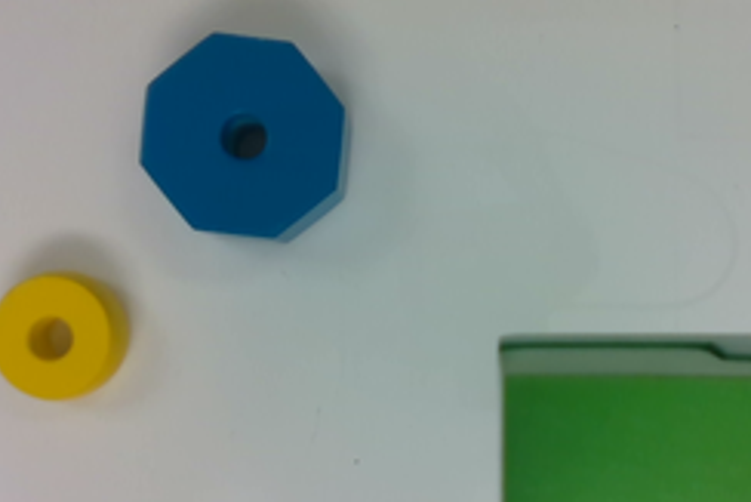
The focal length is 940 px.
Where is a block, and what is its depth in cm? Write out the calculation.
Pixel: (244, 124)
Endpoints: (146, 127), (342, 145)
Span in the image = √((342 − 146)² + (145 − 127)²) = 197 px
True span ≈ 6.9 cm
Depth = focal length × true span ÷ span in the image = 940 × 6.9 ÷ 197 = 32.9 cm
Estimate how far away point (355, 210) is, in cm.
36.5
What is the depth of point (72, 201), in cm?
36.2
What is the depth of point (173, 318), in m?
0.36
